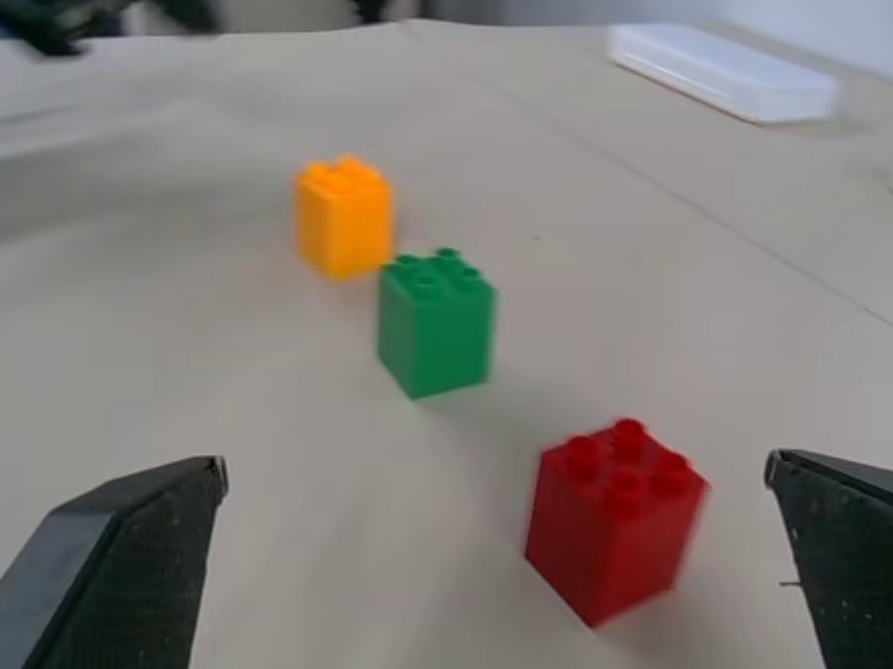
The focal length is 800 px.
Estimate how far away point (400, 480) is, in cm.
24.1
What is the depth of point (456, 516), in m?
0.230
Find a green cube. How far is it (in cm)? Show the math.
Pixel: (438, 303)
Edges: (438, 250), (438, 391)
Apparent span = 391 − 250 = 141 px
True span ≈ 4.8 cm
Distance from the camera = focal length × true span ÷ apparent span = 800 × 4.8 ÷ 141 = 27.2 cm
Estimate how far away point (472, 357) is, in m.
0.275
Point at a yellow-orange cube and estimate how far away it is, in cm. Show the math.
Pixel: (343, 196)
Edges: (344, 158), (344, 277)
Apparent span = 277 − 158 = 119 px
True span ≈ 4.9 cm
Distance from the camera = focal length × true span ÷ apparent span = 800 × 4.9 ÷ 119 = 32.9 cm
